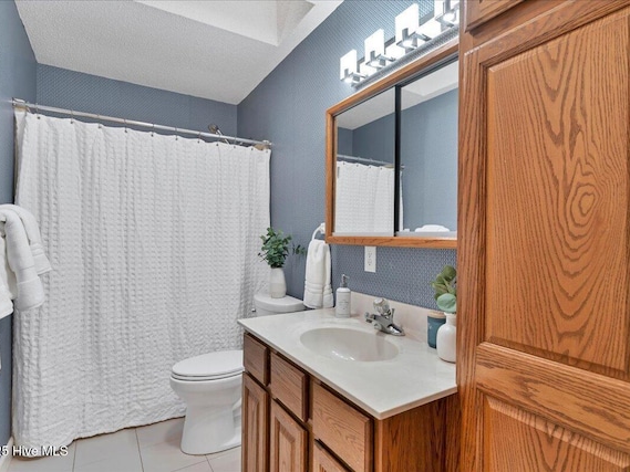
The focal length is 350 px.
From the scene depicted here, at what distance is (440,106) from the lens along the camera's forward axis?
133 cm

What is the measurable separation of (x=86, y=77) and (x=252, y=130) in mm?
1339

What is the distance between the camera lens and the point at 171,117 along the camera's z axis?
3.11 meters

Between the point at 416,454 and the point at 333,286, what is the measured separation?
1.11 metres

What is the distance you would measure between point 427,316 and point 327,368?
464mm

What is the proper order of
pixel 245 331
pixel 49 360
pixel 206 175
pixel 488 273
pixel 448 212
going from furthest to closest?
pixel 206 175, pixel 49 360, pixel 245 331, pixel 448 212, pixel 488 273

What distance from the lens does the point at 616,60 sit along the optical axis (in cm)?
59

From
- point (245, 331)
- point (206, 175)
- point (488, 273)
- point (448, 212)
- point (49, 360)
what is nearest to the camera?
point (488, 273)

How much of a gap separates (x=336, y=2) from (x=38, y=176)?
1.94m

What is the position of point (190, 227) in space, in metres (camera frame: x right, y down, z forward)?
(-0.88, -0.06, 2.50)

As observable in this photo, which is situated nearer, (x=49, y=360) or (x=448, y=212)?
(x=448, y=212)

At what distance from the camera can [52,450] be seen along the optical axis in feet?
6.51

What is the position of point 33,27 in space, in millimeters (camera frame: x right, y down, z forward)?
(-1745, -1300, 2201)

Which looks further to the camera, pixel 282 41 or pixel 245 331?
pixel 282 41

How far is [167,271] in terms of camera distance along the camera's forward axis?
242 centimetres

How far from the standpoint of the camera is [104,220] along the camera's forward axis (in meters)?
2.22

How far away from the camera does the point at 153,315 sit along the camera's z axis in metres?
2.37

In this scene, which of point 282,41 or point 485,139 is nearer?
point 485,139

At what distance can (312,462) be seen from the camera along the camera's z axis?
3.51ft

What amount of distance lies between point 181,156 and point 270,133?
27.8 inches

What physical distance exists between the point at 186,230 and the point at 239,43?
1328 mm

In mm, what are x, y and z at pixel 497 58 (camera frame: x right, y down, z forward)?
(417, -406, 788)

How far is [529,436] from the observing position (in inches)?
27.9
